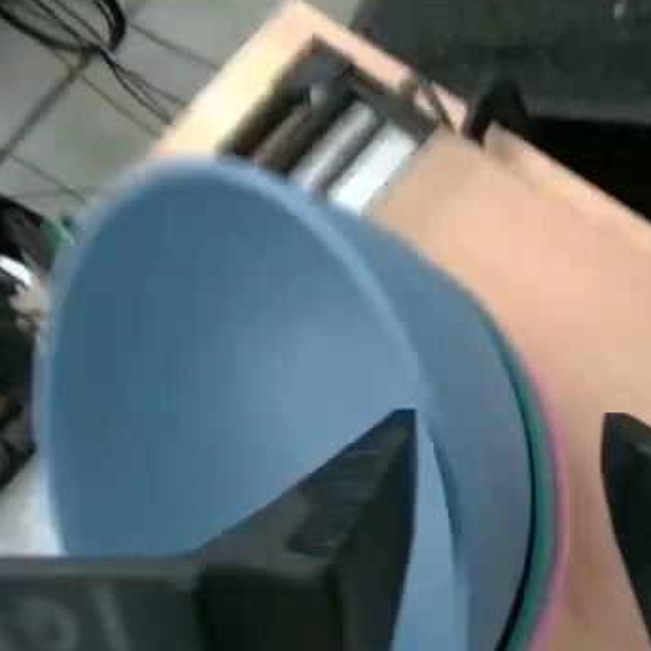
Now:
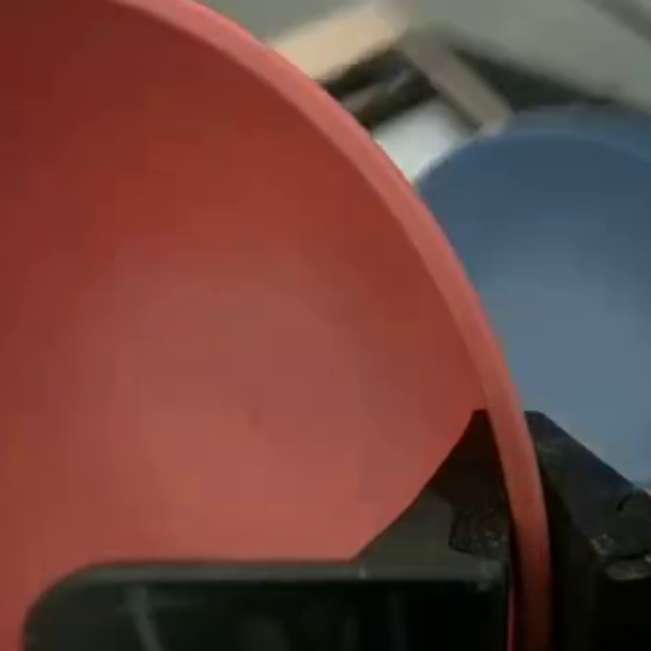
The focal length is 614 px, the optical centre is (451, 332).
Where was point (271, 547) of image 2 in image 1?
out of view
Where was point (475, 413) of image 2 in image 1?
on the gripper
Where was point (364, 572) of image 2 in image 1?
on the gripper
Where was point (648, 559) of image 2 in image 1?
on the gripper
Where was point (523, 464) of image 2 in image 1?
on the gripper
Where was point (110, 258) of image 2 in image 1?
out of view
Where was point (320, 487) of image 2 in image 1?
out of view
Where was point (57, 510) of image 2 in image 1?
out of view
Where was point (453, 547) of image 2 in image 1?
on the gripper
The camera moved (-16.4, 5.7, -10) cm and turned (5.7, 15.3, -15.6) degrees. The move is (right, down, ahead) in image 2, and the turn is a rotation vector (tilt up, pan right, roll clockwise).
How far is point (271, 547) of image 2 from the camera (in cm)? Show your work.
In image 1: out of view, so can't triangulate
Depth ≈ 14.1 cm
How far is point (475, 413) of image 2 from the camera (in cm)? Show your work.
In image 1: it moves with the camera, so can't triangulate
Depth ≈ 10.2 cm
